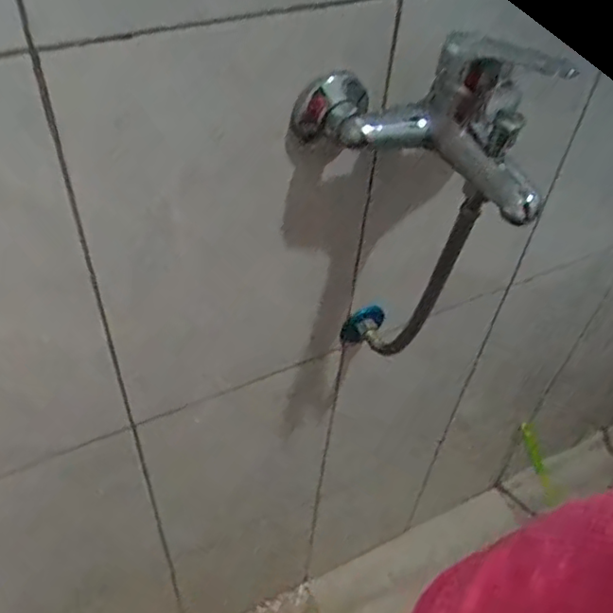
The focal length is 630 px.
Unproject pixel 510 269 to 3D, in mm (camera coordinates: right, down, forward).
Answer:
(274, -50, 850)

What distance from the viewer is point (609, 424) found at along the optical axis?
134.9 centimetres

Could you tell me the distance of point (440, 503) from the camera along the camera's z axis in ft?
4.59

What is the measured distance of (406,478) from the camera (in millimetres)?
1307

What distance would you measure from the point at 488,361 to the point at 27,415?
0.75m

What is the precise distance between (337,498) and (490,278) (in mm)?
644

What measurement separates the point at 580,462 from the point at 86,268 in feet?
4.17

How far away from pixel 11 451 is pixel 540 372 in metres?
0.86

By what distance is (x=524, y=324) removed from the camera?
96.6 centimetres

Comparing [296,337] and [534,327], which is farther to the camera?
[534,327]

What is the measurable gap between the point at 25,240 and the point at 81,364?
0.16 metres

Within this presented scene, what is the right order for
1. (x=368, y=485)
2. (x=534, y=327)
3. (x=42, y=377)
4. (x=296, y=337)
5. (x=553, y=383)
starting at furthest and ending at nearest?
(x=368, y=485), (x=553, y=383), (x=534, y=327), (x=296, y=337), (x=42, y=377)

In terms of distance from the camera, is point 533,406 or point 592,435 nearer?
point 533,406

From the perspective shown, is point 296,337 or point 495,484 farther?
point 495,484

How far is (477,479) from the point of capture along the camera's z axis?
1.36 m

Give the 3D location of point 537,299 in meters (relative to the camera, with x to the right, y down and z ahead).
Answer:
(0.327, -0.010, 0.893)

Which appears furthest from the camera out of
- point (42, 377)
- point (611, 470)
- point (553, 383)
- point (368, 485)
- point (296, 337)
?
point (611, 470)

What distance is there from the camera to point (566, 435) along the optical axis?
1323mm

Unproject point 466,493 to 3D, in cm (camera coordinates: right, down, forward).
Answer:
(35.4, 41.3, 139.6)

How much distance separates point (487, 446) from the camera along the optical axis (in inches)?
50.47

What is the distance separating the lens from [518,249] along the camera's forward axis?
773 mm

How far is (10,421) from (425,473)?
92.7cm

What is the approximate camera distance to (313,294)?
0.63 metres
